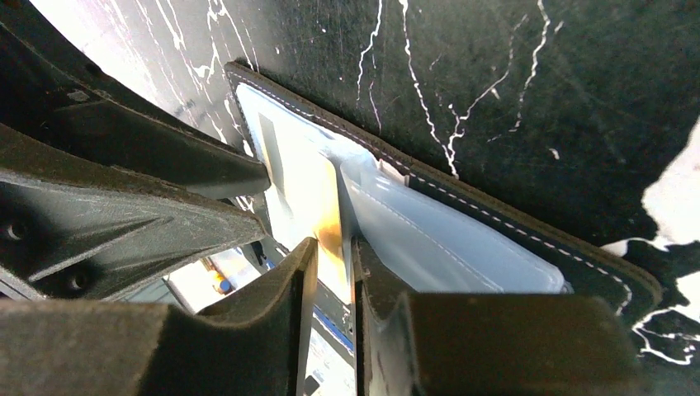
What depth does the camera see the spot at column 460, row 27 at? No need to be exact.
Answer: about 7 cm
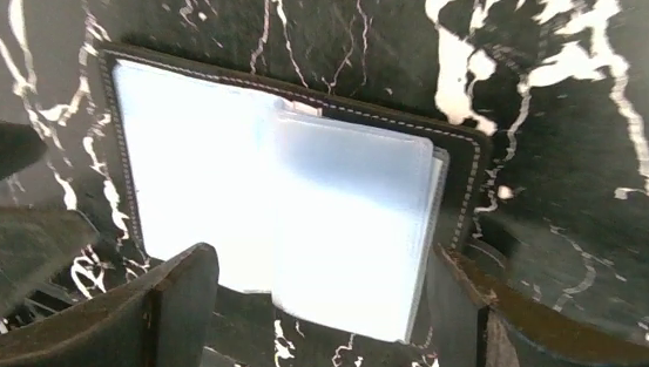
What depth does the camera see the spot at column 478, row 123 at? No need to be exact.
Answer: about 16 cm
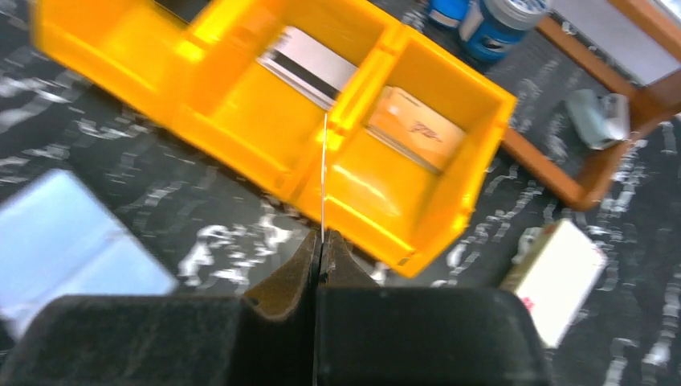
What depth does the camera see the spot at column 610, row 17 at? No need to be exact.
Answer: about 44 cm
